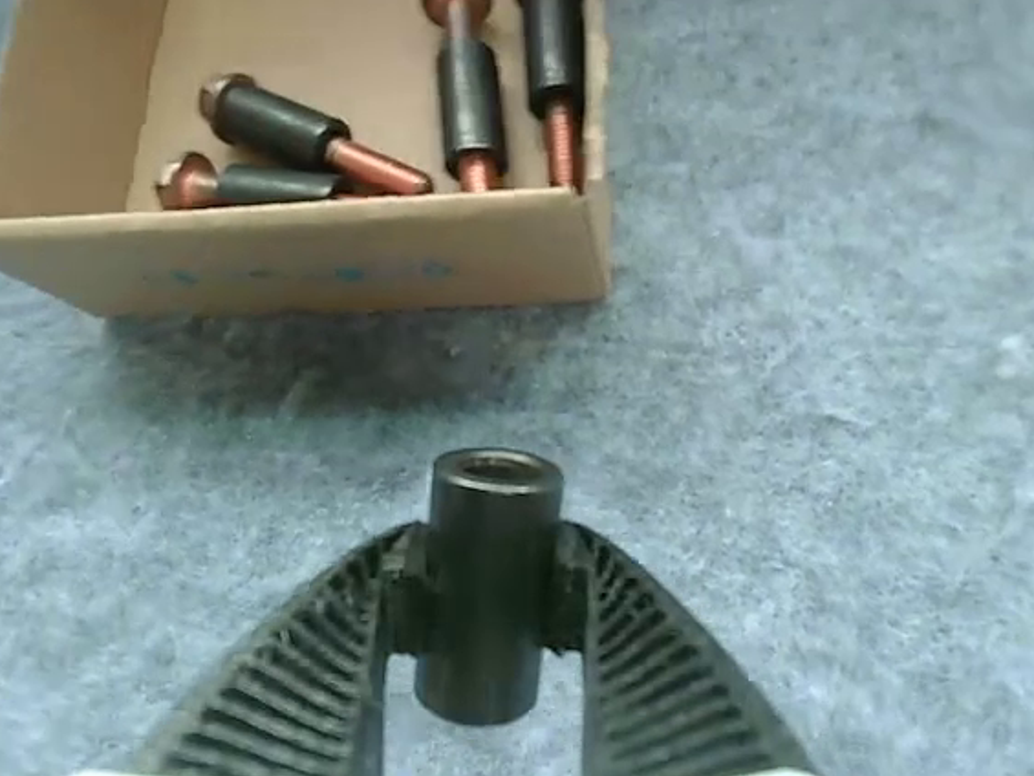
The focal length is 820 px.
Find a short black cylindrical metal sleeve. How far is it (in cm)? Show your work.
Location: (496, 496)
Opposite edges: (477, 725), (500, 450)
Size in the image = sqrt((500 - 477)^2 + (725 - 450)^2) = 276 px
Real size: about 3.9 cm
Distance = focal length * real size / size in the image = 820 * 3.9 / 276 = 11.6 cm
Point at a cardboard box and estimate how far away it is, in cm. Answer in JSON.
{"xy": [118, 39], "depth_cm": 25.4}
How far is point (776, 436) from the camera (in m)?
0.193
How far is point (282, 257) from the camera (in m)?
0.193
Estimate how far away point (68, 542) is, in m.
0.225
